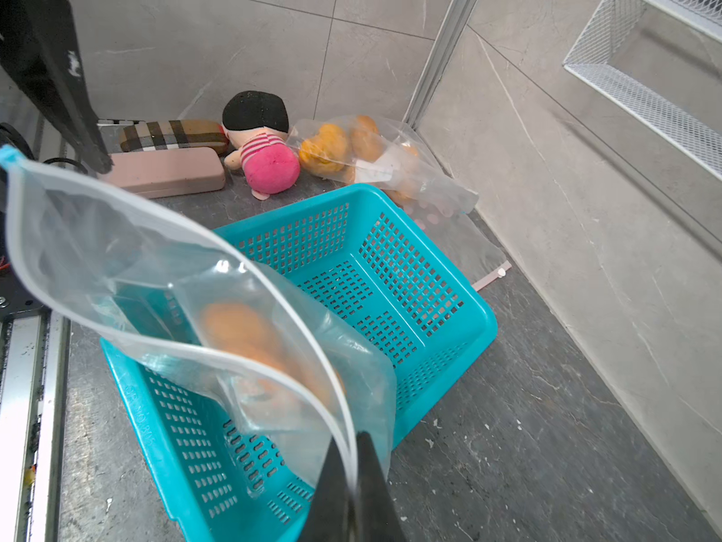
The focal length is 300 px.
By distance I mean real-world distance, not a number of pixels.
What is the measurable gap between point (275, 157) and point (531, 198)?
1.620 ft

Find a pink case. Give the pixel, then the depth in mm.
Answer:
(164, 171), 447 mm

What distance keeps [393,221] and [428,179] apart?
3.19 inches

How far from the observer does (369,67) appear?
69.6cm

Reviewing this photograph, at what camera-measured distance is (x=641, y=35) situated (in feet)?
1.440

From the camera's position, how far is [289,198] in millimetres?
530

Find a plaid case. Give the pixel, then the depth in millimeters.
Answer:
(169, 133), 484 millimeters

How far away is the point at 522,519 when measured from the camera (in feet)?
1.160

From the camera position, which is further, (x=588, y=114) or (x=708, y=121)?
(x=588, y=114)

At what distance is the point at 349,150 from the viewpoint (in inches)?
21.08

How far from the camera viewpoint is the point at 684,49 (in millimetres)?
404

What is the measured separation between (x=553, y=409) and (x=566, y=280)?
0.236 m

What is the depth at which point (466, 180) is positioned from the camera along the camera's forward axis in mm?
739

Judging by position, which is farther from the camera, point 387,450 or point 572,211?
point 572,211

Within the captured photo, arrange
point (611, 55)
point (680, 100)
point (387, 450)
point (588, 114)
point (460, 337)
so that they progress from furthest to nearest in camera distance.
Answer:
point (588, 114) → point (611, 55) → point (680, 100) → point (460, 337) → point (387, 450)

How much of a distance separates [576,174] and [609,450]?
1.342 ft

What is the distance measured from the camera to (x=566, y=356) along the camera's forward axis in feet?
1.693

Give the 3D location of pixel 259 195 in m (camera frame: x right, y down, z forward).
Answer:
(-0.171, -0.118, 0.507)

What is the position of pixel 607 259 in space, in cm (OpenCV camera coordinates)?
(41.1, -1.8, 51.2)
